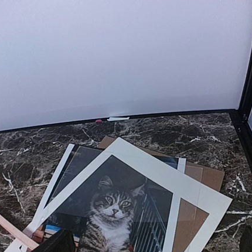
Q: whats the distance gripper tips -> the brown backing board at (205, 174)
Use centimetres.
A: 33.1 cm
